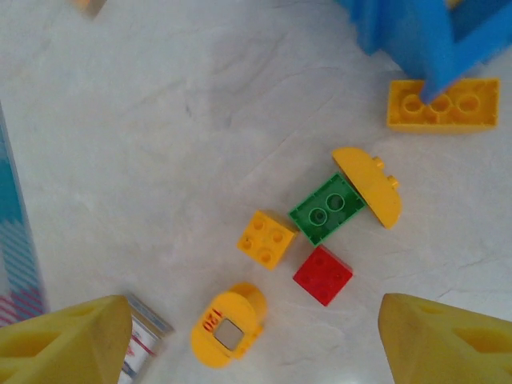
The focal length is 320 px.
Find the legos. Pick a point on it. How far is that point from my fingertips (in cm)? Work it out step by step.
Where the fingertips would meet: pixel (254, 311), depth ≈ 9.3 cm
Legos: pixel (328, 210), depth ≈ 22.7 cm
Ahead = object depth − fingertip depth = 22.7 − 9.3 = 13.4 cm
Right of the fingertips ≈ 5.5 cm
Down from the fingertips ≈ -2.3 cm
Distance = √(ahead² + right² + down²) = √(13.4² + 5.5² + (-2.3)²) = 14.7 cm
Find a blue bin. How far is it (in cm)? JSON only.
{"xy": [425, 41], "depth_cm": 15.9}
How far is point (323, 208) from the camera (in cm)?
22.7
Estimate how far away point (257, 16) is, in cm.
26.9
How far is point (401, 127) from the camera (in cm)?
21.4
